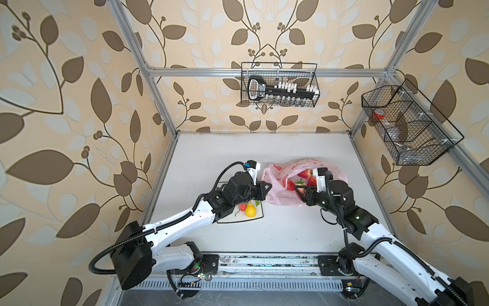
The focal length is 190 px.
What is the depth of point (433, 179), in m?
0.716
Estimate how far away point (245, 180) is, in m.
0.582
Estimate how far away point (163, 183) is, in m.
1.005
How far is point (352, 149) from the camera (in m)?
1.145
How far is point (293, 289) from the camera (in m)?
0.705
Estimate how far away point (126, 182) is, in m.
0.833
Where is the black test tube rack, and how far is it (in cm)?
(281, 93), 86.6 cm
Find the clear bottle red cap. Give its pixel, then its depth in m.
(399, 136), 0.813 m
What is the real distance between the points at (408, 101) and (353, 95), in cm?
29.5
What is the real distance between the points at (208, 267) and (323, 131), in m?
1.020
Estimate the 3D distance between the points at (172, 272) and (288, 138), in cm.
92.8
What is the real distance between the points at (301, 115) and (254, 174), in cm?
63.8
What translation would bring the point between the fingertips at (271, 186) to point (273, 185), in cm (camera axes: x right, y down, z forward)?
0.9, -0.3, 0.9
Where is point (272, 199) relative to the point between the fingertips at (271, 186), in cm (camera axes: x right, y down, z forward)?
0.3, 5.1, -0.8
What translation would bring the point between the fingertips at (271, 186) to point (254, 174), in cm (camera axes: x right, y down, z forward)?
-7.1, -5.4, -6.5
